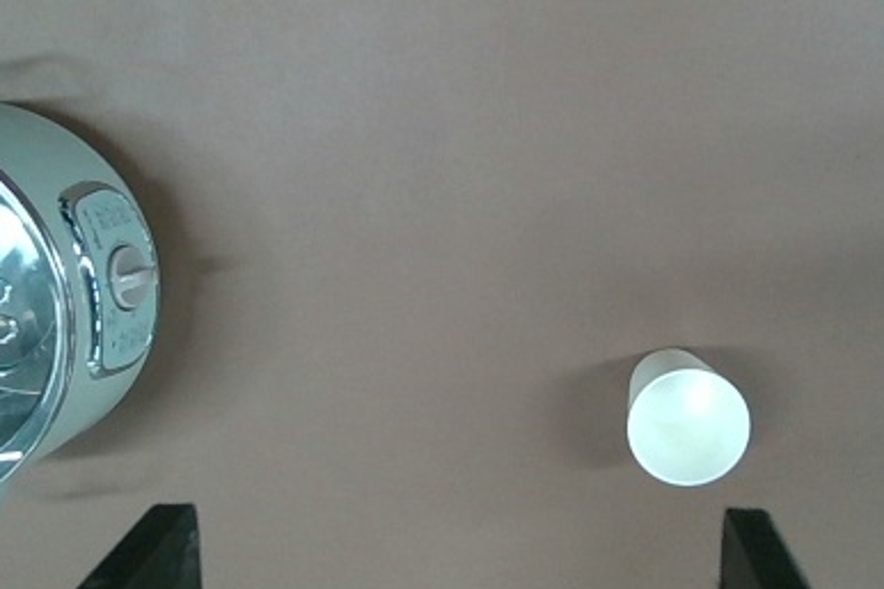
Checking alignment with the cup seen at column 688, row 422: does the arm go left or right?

right

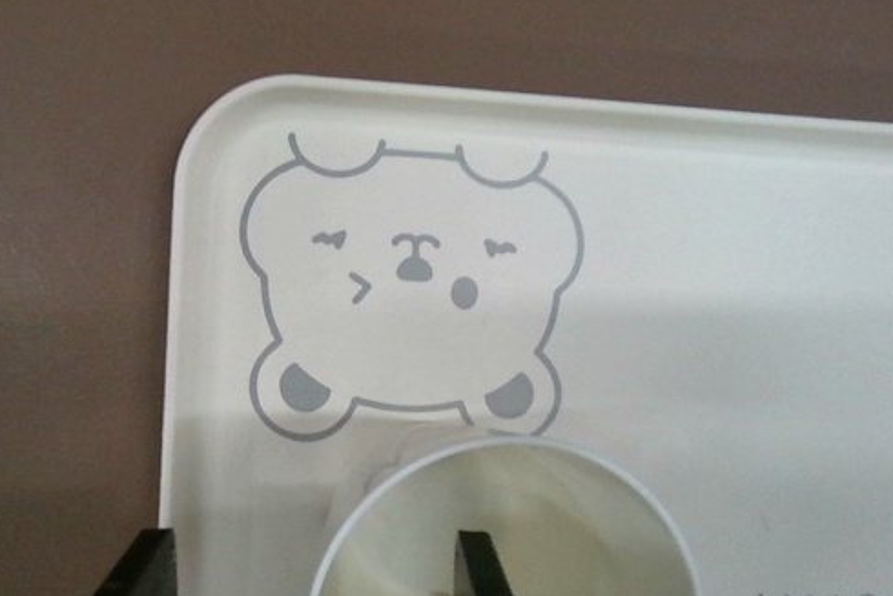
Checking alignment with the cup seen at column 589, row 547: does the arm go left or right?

right

